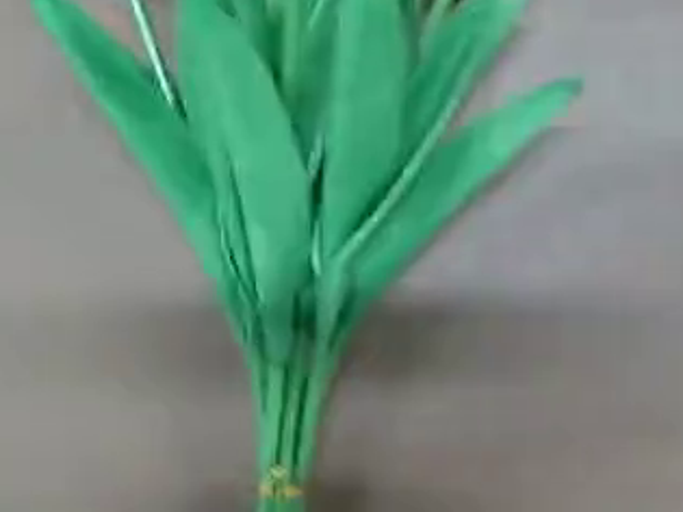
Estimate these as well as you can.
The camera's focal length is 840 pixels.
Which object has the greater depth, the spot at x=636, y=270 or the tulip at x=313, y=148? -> The spot at x=636, y=270
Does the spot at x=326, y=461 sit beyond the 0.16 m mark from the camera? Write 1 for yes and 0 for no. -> 1
